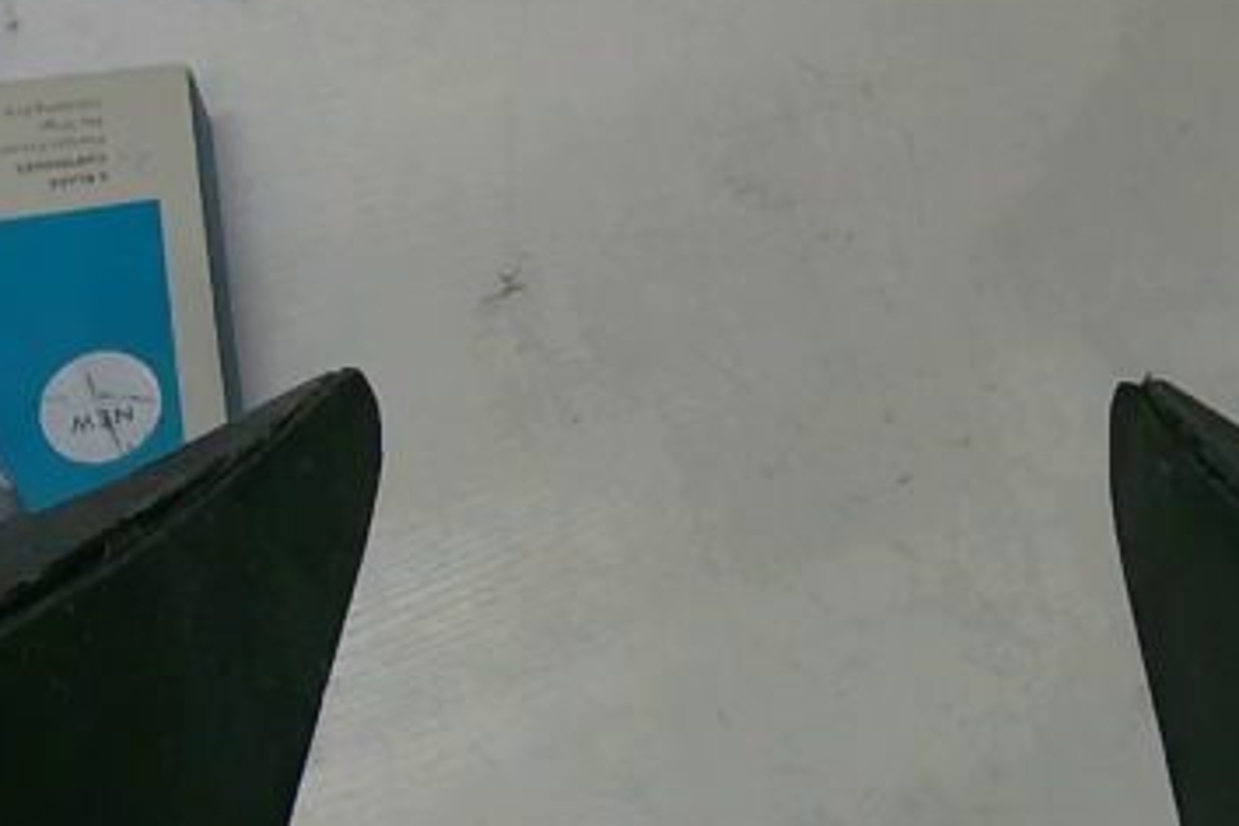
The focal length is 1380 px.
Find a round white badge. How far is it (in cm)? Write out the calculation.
Pixel: (96, 404)
Edges: (57, 449), (141, 365)
Span in pixels = √((141 − 57)² + (449 − 365)²) = 119 px
Real span ≈ 2.8 cm
Depth = focal length × real span / span in pixels = 1380 × 2.8 / 119 = 32.5 cm
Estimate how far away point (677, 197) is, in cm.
43.4
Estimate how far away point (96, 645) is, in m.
0.09
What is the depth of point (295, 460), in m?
0.12
